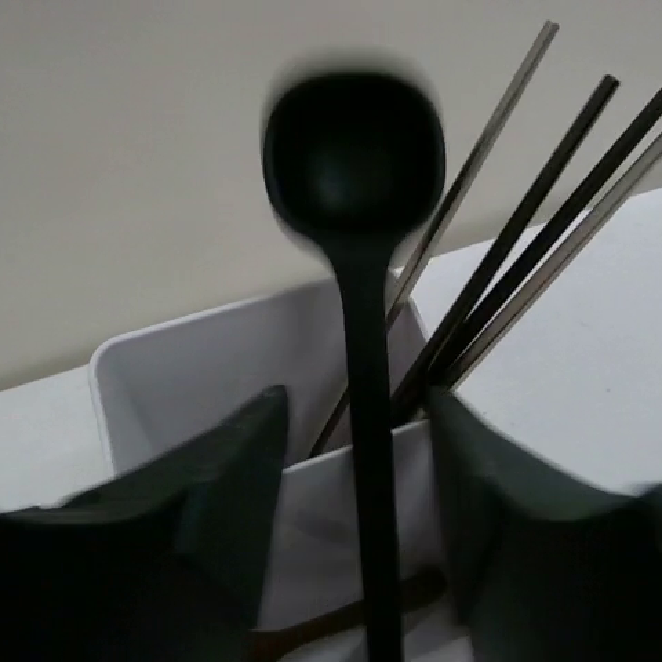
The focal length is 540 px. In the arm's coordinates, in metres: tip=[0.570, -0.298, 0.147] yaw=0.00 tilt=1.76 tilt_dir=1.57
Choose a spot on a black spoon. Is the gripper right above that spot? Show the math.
Black spoon: pixel (352, 148)
Spot straight below the gripper: (355, 397)
Offset right in the picture ≈ 0.001 m
Offset up in the picture ≈ 0.026 m
Picture right, in the arm's axes = (cos(yaw), sin(yaw)) = (cos(0.00), sin(0.00)) = (1.000, 0.000)
Picture up, in the arm's axes = (-sin(yaw), cos(yaw)) = (0.000, 1.000)
Move = offset right × picture right + offset up × picture up = 0.001 × (1.000, 0.000) + 0.026 × (0.000, 1.000) = (0.001, 0.026) m
Goal = tip + move = (0.570, -0.298) + (0.001, 0.026) = (0.571, -0.272) m
Distance to move = √(0.001² + 0.026²) = 0.026 m
Lined up (within 0.02 m)? 0.026 ≥ 0.02, so no
